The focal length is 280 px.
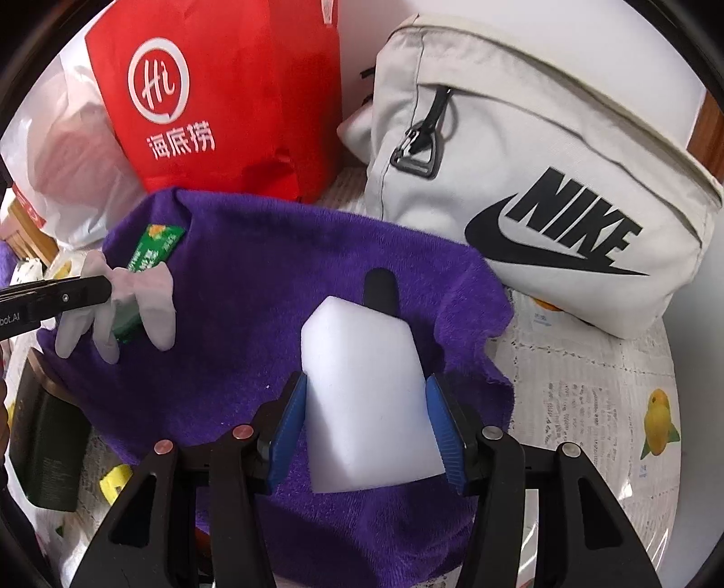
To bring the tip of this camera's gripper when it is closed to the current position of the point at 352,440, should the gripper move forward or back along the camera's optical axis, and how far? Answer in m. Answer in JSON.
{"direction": "back", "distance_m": 0.039}

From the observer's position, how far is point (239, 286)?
192mm

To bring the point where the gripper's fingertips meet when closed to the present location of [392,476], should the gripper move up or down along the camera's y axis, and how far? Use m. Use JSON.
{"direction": "down", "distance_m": 0.025}

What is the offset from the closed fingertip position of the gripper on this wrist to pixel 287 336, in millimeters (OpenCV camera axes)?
(-52, -18, 42)

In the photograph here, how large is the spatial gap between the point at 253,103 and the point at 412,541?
25.9 cm

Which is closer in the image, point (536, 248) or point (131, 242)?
point (536, 248)

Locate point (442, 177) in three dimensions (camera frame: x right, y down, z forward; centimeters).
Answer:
(4.5, -7.9, 15.2)

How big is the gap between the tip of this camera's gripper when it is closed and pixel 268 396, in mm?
65

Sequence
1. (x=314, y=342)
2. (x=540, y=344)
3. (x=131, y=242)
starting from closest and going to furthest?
(x=314, y=342), (x=540, y=344), (x=131, y=242)

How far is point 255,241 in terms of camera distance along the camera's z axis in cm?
21.1

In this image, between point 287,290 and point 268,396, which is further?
point 287,290

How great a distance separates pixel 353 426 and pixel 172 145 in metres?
0.263

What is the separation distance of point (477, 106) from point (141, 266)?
297mm

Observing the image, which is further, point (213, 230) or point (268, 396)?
point (213, 230)

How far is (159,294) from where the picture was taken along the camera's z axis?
151 mm

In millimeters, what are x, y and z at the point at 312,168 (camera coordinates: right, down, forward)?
(-47, -118, 213)

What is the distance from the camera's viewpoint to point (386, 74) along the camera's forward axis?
0.474ft

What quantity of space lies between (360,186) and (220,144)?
0.144m

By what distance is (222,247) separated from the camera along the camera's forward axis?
21.1cm

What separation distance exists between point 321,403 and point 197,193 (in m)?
0.225

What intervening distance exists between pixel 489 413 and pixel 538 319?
0.343 ft

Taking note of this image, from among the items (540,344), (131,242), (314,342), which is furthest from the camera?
(131,242)

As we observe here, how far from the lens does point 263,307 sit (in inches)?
7.18

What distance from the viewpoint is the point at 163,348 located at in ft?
0.506

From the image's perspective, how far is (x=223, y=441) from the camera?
0.069m

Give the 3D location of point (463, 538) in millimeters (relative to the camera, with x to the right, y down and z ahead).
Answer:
(50, 121, 103)

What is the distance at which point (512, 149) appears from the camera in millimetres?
124
